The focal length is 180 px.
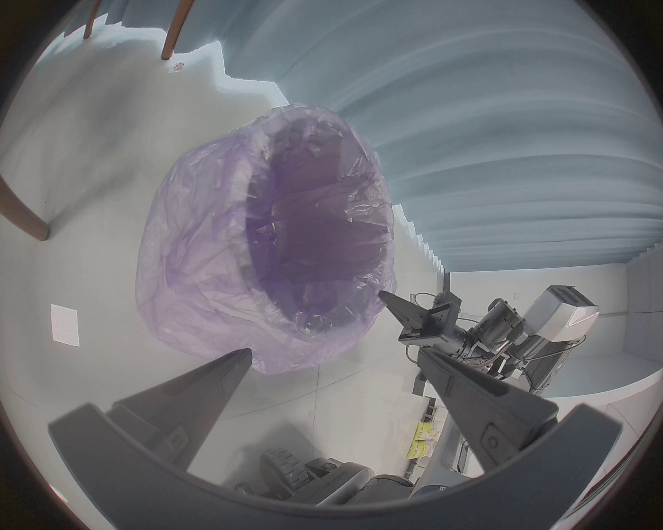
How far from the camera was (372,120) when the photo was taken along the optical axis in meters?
0.389

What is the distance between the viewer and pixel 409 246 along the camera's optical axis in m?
1.043

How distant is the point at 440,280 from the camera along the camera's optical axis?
1871 millimetres

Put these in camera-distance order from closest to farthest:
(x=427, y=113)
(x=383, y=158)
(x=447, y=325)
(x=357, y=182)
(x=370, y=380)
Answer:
(x=447, y=325) < (x=357, y=182) < (x=427, y=113) < (x=383, y=158) < (x=370, y=380)

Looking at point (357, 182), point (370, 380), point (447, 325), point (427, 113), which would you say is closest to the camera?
point (447, 325)

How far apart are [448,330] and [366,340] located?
0.519m

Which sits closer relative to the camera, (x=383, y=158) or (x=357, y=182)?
(x=357, y=182)

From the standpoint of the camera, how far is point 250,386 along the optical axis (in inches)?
12.52

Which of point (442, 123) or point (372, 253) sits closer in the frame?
point (372, 253)

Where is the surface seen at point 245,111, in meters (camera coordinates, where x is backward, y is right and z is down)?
(-0.313, -0.203, -0.364)

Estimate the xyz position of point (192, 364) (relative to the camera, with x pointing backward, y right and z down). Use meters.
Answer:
(-0.242, -0.246, 0.175)

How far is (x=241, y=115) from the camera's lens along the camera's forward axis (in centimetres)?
30.6

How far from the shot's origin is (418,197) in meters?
0.699

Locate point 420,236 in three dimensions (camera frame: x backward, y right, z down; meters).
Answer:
(-1.173, 0.630, -0.205)

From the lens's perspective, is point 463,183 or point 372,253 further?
point 463,183

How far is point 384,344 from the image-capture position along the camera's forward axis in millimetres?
768

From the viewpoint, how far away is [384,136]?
0.408 meters

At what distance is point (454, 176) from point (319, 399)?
0.922 m

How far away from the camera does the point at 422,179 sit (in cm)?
64.7

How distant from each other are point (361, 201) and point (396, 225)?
72.6cm

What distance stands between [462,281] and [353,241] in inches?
89.74

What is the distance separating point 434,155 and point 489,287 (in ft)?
6.595

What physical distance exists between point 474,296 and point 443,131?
2.076m
